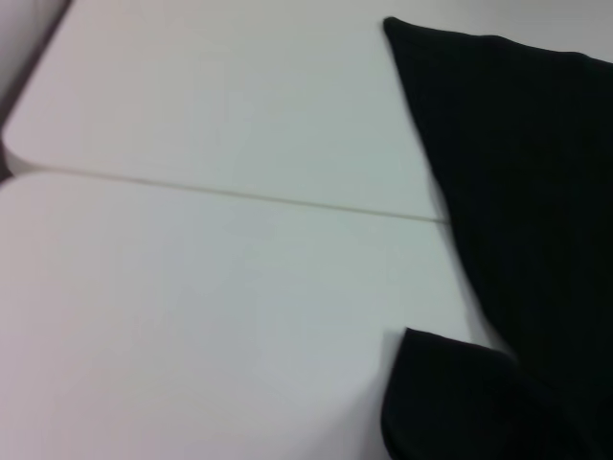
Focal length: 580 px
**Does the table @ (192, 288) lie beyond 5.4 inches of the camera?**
Yes.

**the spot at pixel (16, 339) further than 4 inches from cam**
Yes.

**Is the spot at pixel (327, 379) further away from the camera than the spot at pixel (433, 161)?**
No.

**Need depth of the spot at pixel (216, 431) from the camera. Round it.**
10 inches.

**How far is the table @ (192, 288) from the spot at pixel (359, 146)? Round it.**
7 inches.

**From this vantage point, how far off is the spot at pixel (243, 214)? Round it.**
13 inches.

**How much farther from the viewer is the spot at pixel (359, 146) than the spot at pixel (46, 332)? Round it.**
6 inches.

